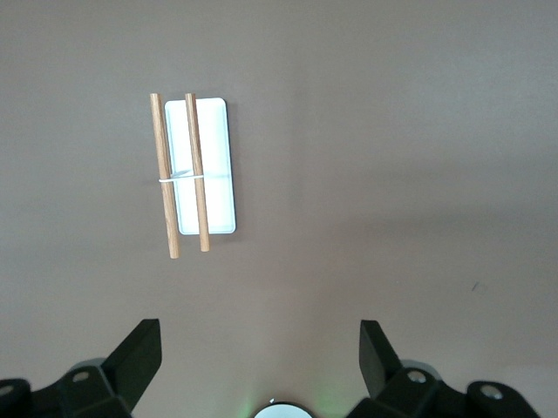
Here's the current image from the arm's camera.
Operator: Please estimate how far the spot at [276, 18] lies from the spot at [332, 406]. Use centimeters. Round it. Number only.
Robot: 75
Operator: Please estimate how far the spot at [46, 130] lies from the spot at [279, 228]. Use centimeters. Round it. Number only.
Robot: 46
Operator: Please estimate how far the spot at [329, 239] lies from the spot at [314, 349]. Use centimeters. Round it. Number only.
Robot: 23
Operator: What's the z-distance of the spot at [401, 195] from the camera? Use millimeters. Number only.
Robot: 605
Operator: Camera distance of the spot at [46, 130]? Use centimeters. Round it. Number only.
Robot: 61
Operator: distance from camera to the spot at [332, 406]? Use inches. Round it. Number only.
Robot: 28
